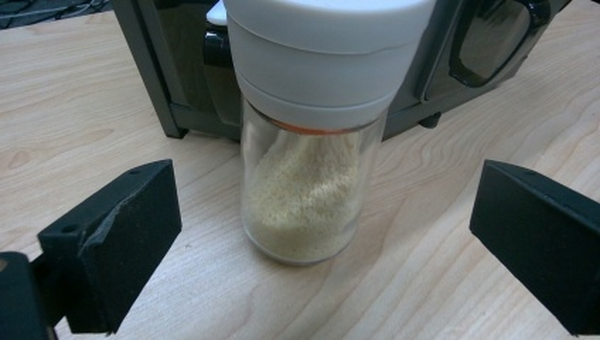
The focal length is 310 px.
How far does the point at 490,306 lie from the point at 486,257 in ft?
0.081

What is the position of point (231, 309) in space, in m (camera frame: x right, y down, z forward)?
(-0.030, 0.060, 0.131)

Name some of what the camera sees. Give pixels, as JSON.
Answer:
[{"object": "jar", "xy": [307, 176]}]

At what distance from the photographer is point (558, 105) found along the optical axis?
0.246 metres

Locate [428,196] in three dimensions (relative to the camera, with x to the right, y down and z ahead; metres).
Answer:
(0.073, 0.015, 0.176)

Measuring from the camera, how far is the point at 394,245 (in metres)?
0.155

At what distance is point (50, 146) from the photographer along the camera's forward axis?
185 millimetres

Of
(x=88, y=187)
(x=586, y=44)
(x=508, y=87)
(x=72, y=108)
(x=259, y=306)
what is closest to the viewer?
(x=259, y=306)

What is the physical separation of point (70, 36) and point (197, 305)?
0.261 meters

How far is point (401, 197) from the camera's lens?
6.89 inches

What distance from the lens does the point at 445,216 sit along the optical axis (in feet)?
0.550

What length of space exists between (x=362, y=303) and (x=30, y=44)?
0.315 metres

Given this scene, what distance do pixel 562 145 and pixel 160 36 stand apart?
0.266m

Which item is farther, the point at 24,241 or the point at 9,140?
the point at 9,140

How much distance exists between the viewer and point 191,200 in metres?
0.163

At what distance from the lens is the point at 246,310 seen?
13.1cm

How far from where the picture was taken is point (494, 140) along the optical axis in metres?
0.215

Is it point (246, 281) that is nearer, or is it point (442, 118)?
point (246, 281)
